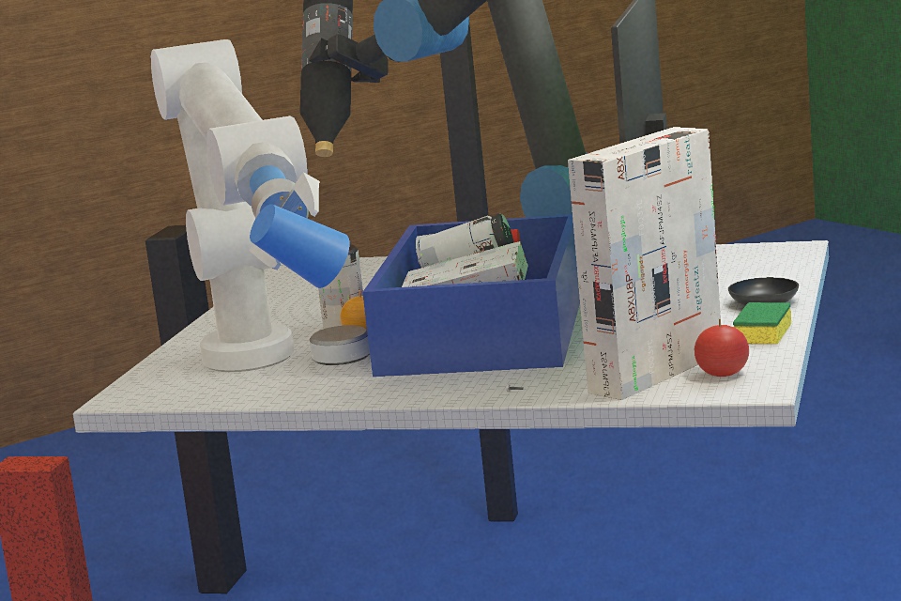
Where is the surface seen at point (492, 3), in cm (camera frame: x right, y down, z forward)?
(6.5, -46.4, 274.2)

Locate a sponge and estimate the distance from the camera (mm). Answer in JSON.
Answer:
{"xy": [764, 322], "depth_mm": 2337}

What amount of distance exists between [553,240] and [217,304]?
53.1cm

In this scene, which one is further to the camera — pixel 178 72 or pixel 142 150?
pixel 142 150

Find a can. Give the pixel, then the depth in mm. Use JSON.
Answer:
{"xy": [340, 345], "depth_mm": 2442}

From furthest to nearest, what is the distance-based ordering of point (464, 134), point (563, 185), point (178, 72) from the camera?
1. point (464, 134)
2. point (563, 185)
3. point (178, 72)

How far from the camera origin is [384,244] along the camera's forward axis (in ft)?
18.234

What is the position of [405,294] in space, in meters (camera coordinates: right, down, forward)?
(-0.060, -0.008, 2.345)

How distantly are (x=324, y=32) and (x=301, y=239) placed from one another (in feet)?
3.541

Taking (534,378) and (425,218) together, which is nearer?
(534,378)

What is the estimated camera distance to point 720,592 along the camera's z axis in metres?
3.607

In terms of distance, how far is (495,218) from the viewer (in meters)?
2.500

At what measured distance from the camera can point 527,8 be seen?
2.724m

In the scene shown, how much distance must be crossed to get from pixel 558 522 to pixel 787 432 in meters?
0.752

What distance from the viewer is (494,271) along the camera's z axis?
2.359 m

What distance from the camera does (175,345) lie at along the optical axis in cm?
263.8

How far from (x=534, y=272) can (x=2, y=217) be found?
2.570 meters

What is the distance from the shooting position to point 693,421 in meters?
2.150

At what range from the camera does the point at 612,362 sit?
2182 millimetres
